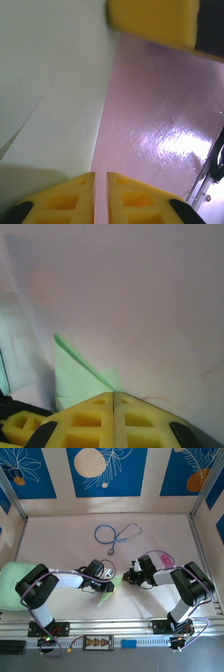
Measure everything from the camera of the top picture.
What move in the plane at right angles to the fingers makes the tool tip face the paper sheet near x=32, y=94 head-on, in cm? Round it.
Left by 3 centimeters, up by 5 centimeters.
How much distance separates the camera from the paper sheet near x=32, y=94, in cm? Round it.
7 centimeters.
